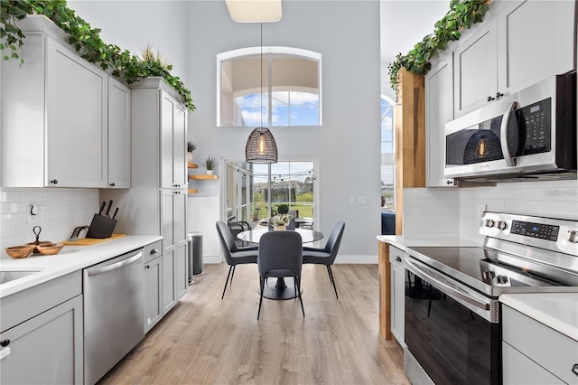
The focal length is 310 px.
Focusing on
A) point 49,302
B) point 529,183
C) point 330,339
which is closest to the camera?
point 49,302

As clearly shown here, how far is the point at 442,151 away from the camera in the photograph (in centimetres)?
222

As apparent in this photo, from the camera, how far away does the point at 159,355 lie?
7.74 feet

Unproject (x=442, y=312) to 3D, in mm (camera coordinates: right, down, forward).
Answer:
(803, 628, 1605)

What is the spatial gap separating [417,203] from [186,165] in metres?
2.55

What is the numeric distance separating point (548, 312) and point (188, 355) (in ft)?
7.52

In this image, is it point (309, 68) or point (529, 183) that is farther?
point (309, 68)

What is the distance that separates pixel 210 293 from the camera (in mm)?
3771

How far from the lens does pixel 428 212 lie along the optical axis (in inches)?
101

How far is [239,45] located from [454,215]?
15.0ft

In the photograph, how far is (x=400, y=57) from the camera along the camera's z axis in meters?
2.61

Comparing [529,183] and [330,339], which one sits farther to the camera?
[330,339]

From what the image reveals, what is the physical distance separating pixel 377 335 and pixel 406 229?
96 cm

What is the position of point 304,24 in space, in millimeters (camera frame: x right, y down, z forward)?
(278, -2944, 5379)

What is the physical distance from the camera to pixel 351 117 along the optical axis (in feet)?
17.4

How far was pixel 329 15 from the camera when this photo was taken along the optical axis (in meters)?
5.34

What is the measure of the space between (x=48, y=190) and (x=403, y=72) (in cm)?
293

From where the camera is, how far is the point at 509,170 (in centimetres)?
152

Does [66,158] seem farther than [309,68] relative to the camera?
No

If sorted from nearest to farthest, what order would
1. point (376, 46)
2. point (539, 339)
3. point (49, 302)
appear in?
point (539, 339), point (49, 302), point (376, 46)

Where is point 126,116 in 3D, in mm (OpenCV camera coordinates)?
(-1478, -696, 2791)

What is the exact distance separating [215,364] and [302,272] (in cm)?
253

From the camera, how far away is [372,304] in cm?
340
